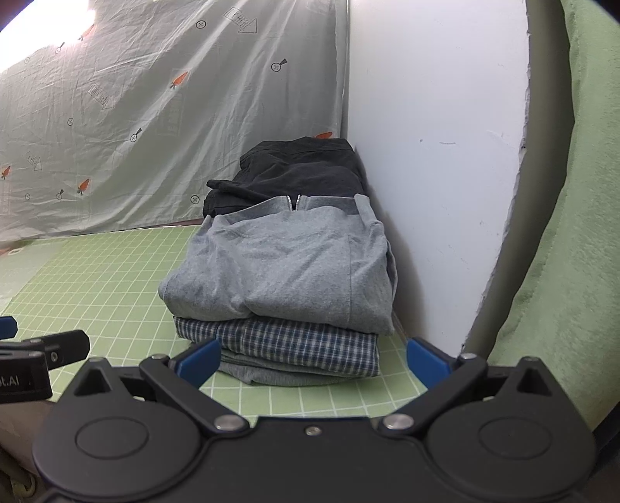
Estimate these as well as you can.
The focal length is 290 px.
Depth-wise, of the point at (329,490) and the point at (344,104), the nearer is the point at (329,490).
Straight-line distance, the point at (239,74) to the point at (358,280): 68 centimeters.
Of the point at (143,236) and the point at (358,280), the camera is farther from the point at (143,236).
The straight-line distance between the point at (157,82) and the point at (124,275) is 56 centimeters.
The photo places the point at (124,275) at a depth of 57 centimeters.
